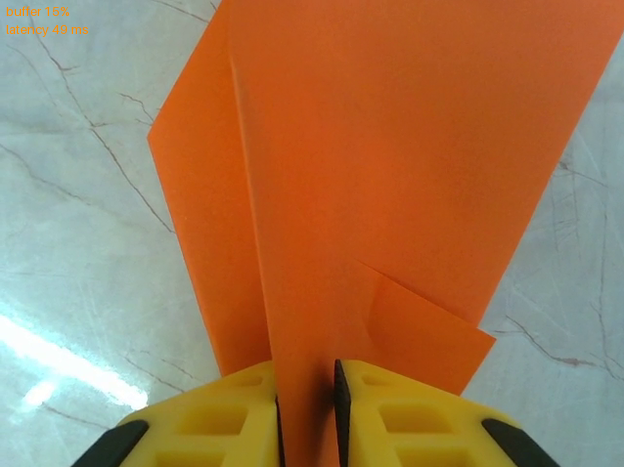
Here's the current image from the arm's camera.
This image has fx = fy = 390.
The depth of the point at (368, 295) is 10 cm.
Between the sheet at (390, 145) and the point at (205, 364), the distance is 7 cm.
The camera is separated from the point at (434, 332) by 10 cm.
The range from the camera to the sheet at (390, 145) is 10 cm.
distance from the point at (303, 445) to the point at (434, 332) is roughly 4 cm
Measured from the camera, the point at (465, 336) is 10 cm away.
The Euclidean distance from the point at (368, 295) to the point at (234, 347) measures 4 cm.
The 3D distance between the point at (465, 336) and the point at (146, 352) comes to 8 cm.
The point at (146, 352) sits 9 cm from the camera.
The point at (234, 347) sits 9 cm from the camera.
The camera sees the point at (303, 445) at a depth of 8 cm.
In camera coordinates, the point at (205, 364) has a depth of 9 cm.
